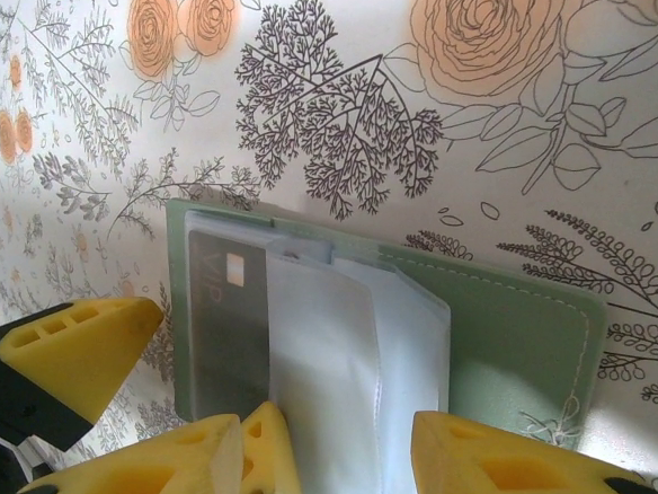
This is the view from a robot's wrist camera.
Is the sage-green bi-fold wallet near (527, 335) positioned less than 3.5 centimeters from the arm's fingertips?
[A] No
[B] Yes
=> A
